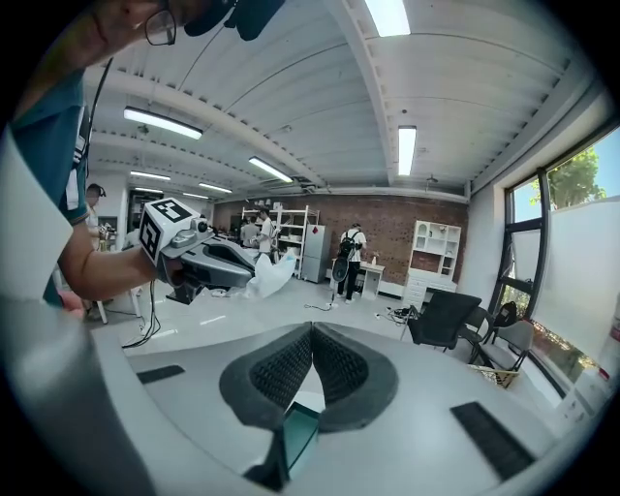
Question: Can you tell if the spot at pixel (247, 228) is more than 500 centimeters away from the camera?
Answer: No.

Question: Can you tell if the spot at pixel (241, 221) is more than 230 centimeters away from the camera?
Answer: Yes.

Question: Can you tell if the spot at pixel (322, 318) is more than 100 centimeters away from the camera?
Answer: Yes.

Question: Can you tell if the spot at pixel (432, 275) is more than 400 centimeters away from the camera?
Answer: No.

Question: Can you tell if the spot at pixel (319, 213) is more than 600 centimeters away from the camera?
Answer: No.

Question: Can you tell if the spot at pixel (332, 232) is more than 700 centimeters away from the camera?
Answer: No.

